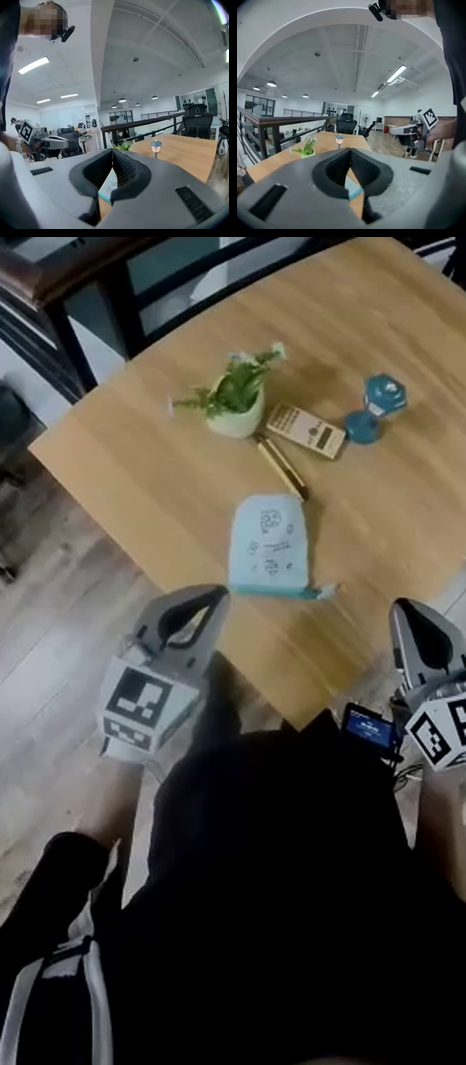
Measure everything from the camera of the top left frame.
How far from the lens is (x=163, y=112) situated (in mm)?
4877

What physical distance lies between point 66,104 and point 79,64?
327.0cm

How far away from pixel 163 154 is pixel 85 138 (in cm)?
434.6

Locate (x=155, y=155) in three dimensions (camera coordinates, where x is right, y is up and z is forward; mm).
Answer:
(282, -274, 373)

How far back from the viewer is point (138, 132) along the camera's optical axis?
21.923ft

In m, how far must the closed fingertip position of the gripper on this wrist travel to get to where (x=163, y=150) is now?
0.69

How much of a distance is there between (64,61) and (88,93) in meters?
2.79

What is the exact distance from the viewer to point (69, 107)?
4434mm

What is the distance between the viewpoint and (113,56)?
2178mm

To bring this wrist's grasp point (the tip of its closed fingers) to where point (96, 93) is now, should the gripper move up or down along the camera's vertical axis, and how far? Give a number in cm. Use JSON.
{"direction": "up", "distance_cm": 89.3}

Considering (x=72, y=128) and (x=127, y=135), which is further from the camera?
(x=127, y=135)

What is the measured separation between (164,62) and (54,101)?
7.38 metres

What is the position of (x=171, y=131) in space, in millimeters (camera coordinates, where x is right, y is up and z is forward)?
(2890, -835, 2760)

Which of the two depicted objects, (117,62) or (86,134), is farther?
(117,62)

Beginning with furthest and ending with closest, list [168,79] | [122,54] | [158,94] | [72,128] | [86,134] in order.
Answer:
[158,94] > [168,79] > [122,54] > [86,134] > [72,128]

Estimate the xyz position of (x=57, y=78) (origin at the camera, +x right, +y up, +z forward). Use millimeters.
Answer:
(-2969, 1909, 2622)

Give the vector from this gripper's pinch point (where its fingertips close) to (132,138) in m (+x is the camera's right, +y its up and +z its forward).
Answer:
(0.287, -0.321, 0.880)

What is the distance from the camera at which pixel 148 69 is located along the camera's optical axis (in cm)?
304.5

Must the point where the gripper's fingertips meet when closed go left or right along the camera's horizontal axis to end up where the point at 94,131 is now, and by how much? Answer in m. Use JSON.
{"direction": "left", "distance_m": 0.601}

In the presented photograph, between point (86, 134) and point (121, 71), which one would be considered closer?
point (86, 134)

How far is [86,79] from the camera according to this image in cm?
355.0

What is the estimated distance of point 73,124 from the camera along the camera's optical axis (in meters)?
4.25

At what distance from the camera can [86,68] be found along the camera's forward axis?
2643mm

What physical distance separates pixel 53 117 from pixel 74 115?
156.4 cm

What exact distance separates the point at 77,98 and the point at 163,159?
17.913 ft

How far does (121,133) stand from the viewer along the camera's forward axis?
7.13 meters

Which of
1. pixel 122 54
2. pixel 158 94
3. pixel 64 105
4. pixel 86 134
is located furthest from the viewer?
pixel 158 94
